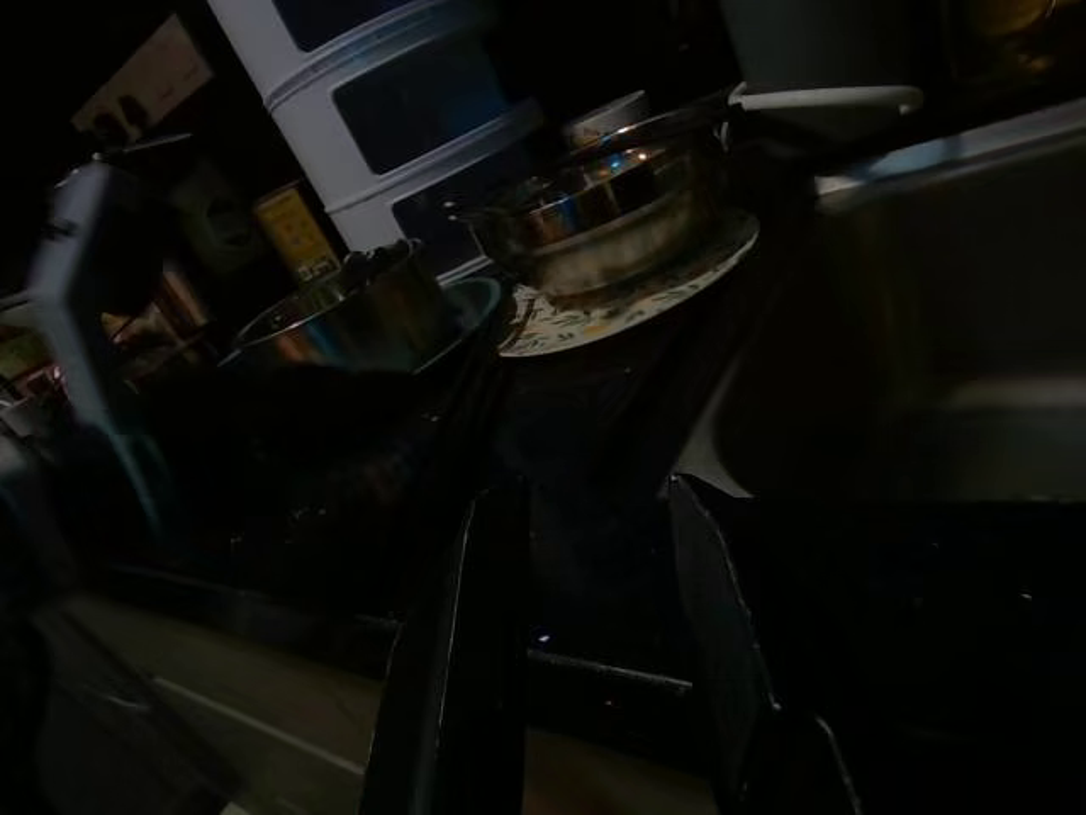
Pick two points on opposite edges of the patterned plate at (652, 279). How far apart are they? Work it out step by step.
True span ≈ 15.7 cm
Edges: (511, 330), (754, 243)
Span in the image = √((754 − 511)² + (330 − 243)²) = 258 px
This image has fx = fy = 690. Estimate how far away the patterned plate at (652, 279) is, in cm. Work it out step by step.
Distance from the camera = focal length × true span ÷ span in the image = 690 × 15.7 ÷ 258 = 42.0 cm
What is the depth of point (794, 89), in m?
0.487
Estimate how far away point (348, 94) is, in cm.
55.5
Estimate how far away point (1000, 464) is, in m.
0.466
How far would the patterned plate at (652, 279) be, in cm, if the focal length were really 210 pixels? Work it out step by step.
Distance from the camera = focal length × true span ÷ span in the image = 210 × 15.7 ÷ 258 = 12.8 cm
